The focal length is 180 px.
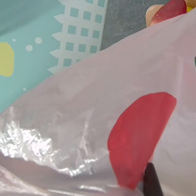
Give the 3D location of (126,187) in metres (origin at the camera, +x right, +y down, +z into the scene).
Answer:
(0.013, 0.035, 0.082)

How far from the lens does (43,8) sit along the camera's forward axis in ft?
2.129

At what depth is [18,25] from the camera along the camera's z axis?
2.107 ft

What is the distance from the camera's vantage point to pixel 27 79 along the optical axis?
2.376ft

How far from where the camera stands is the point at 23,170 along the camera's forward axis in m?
0.105

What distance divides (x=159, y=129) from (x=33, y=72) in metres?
0.680

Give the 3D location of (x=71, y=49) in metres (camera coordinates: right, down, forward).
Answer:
(-0.094, -0.181, 0.746)

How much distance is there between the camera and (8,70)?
68.9cm

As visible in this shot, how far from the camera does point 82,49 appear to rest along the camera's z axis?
765 millimetres

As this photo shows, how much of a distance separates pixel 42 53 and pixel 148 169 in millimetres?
682

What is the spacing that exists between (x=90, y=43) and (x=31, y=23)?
21.7cm

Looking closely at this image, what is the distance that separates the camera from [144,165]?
8.8 cm

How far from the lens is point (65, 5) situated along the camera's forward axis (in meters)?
0.671

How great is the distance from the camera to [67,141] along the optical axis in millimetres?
99

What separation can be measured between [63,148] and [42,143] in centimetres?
1.2

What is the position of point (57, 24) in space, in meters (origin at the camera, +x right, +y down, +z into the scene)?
(-0.138, -0.249, 0.686)

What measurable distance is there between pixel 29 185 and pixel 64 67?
0.686 meters
